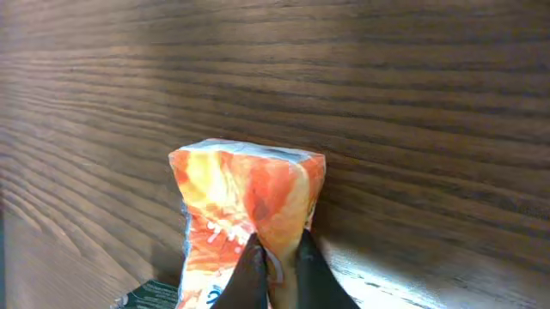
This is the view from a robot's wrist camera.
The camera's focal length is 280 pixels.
From the fingertips, the distance to the orange pack comes to 2.8 centimeters.
